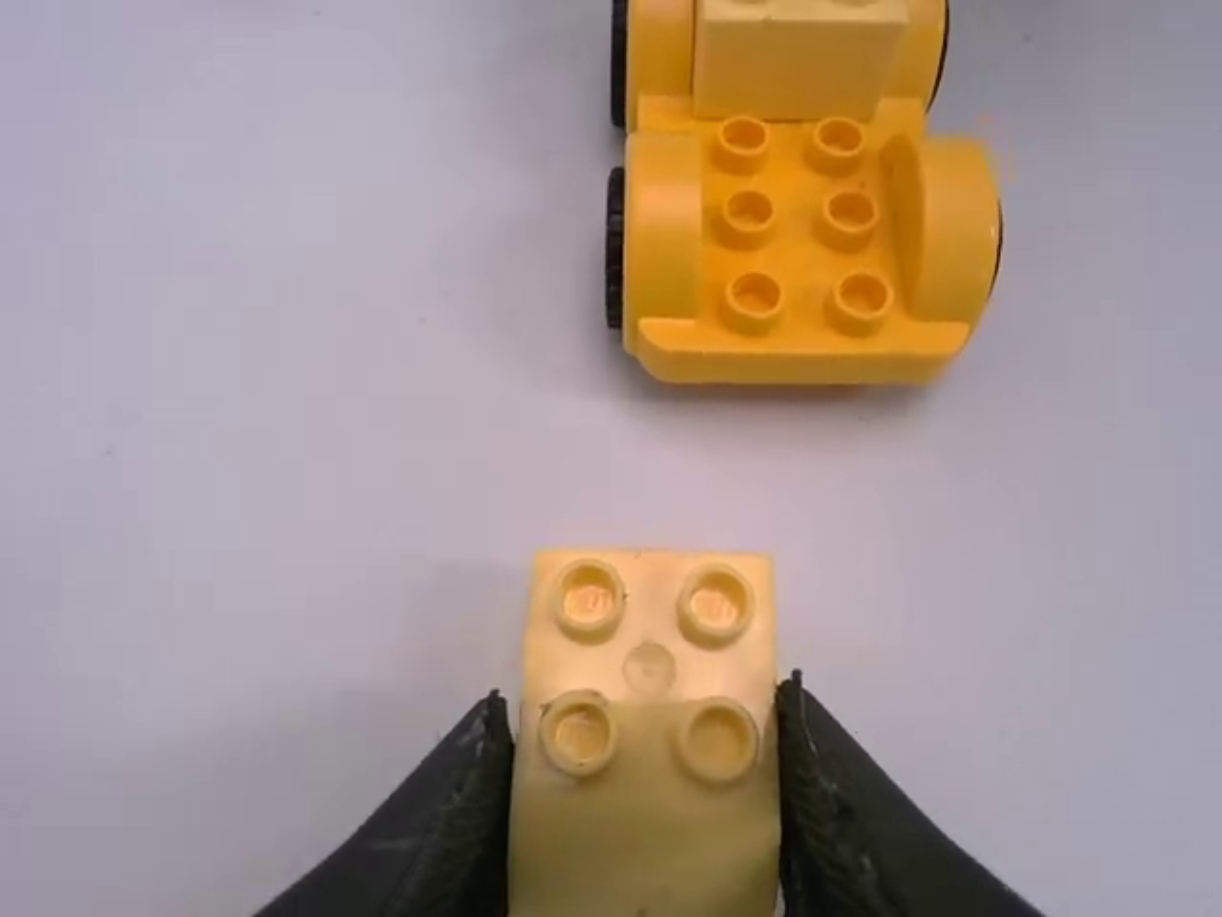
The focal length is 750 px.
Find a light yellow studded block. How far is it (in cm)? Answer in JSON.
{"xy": [642, 816], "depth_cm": 8.6}
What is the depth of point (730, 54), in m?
0.12
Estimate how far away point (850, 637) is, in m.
0.12
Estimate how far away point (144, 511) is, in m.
0.12
